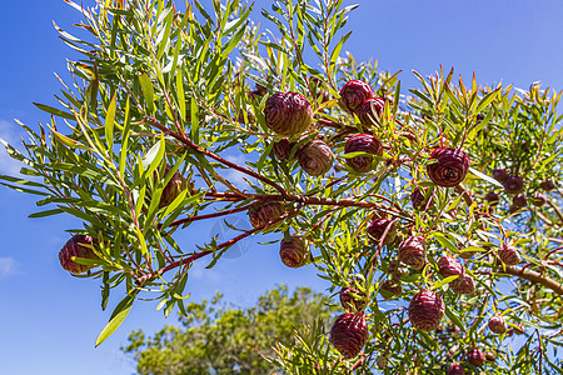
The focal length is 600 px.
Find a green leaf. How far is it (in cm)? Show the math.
Location: (116, 318)
Edges: (96, 345), (135, 291)
Size in pixels = sqrt((135 - 96)^2 + (345 - 291)^2) = 67 px
Physical size ≈ 4.8 cm
Depth = focal length * physical size / size in pixels = 600 * 4.8 / 67 = 43.0 cm
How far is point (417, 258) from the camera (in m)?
0.599
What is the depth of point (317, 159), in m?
0.536
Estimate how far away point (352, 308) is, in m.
0.645
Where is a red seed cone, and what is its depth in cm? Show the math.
Location: (288, 114)
Edges: (264, 109), (312, 118)
Size in pixels = sqrt((312 - 264)^2 + (118 - 109)^2) = 49 px
Physical size ≈ 3.9 cm
Depth = focal length * physical size / size in pixels = 600 * 3.9 / 49 = 47.8 cm
